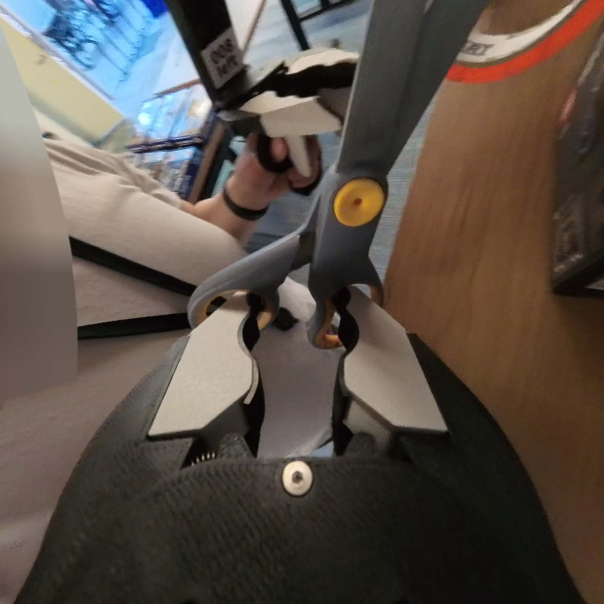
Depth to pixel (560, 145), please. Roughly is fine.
around 7 inches
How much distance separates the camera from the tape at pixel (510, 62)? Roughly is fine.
around 5 inches
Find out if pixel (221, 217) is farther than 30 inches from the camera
no
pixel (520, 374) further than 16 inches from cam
no
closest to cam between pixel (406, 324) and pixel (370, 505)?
pixel (370, 505)
